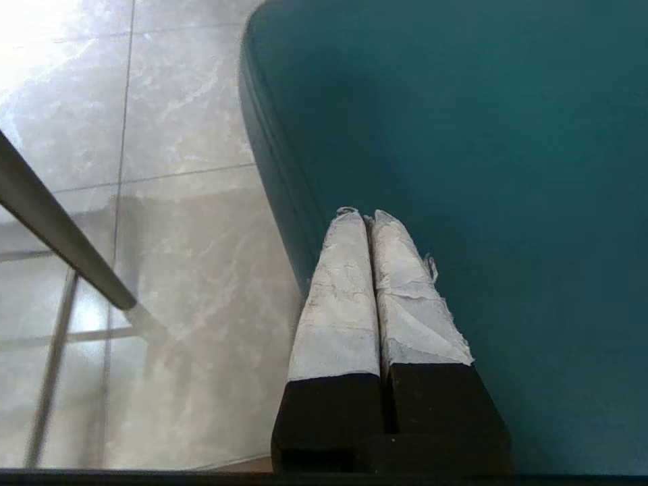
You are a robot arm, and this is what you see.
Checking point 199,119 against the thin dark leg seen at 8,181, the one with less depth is the thin dark leg seen at 8,181.
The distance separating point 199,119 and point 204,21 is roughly 17.7 inches.
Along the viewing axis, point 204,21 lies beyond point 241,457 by 26.9 inches.
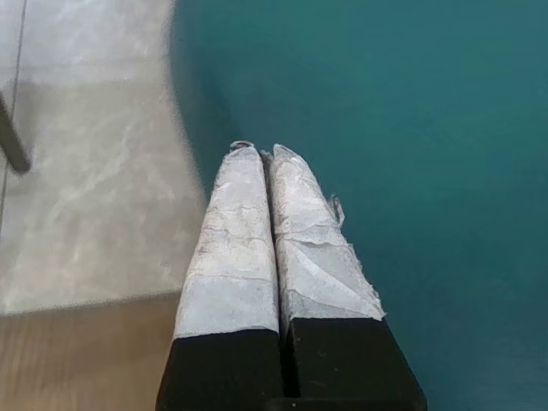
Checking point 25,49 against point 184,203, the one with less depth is point 184,203.
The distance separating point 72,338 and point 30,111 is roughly 20.3 inches.
